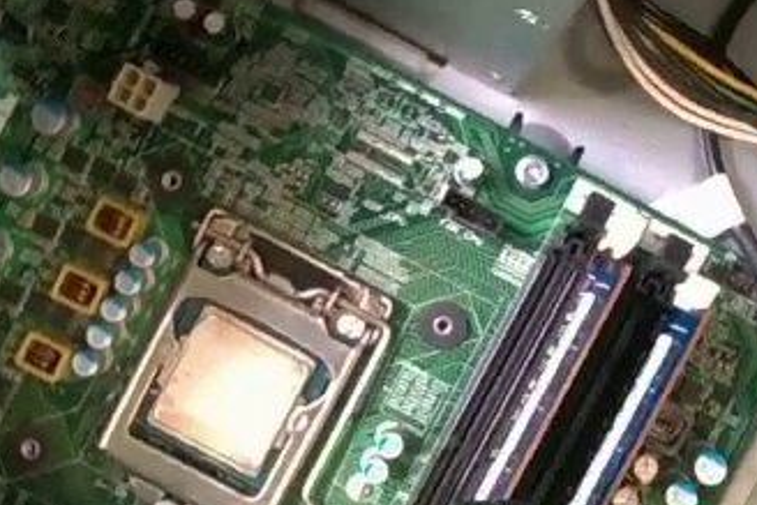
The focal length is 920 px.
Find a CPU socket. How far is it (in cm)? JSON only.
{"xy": [259, 367], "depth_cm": 21.8}
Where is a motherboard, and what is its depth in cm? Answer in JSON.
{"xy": [181, 303], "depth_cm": 21.9}
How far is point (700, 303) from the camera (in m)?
0.203
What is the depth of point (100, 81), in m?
0.219
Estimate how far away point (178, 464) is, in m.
0.219
